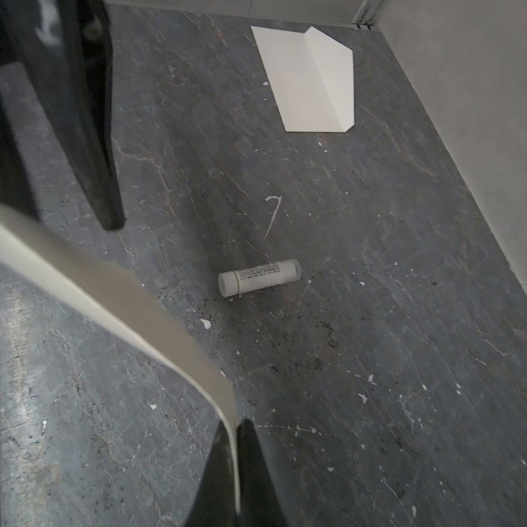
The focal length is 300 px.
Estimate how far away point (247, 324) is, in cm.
33.3
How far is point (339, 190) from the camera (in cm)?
44.2
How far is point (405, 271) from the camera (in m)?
0.422
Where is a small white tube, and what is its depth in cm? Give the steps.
Position in the image: (259, 275)
Opposite edges: (219, 286), (301, 269)
Size in pixels = √((301 - 219)² + (286 - 269)²) = 84 px
Real size ≈ 10.1 cm
Depth = focal length · real size / size in pixels = 300 · 10.1 / 84 = 36.1 cm
